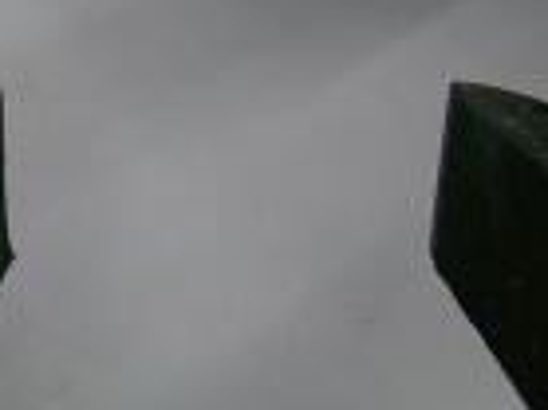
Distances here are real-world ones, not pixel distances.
Input: How much is the distance from point <230, 293> to point <348, 147>?
Output: Between point <230, 293> and point <348, 147>, the distance is 4.4 cm.
Input: From the camera, how far is point <348, 147>?
Output: From where the picture was taken, point <348, 147> is about 18.8 cm away.
Input: Say whether point <329, 167> sits closer to the lens than point <57, 309> does.
Output: No
Input: In the actual world, point <329, 277> is how far from point <57, 313>?
Output: The distance from point <329, 277> to point <57, 313> is 5.6 cm.
Input: Distance of point <329, 277> from the lens?
Output: The camera is separated from point <329, 277> by 17.6 cm.
Input: i need the depth for point <57, 313>
Output: From the viewpoint of this photo, point <57, 313> is 14.9 cm away.
Input: Which is nearest the camera out of point <230, 293> and point <384, 29>?
Output: Of point <230, 293> and point <384, 29>, the one in front from the camera's view is point <230, 293>.
Input: Not the pixel distance, the real one: how far is point <329, 167> from point <384, 29>?
Output: The straight-line distance between point <329, 167> and point <384, 29> is 4.0 cm.
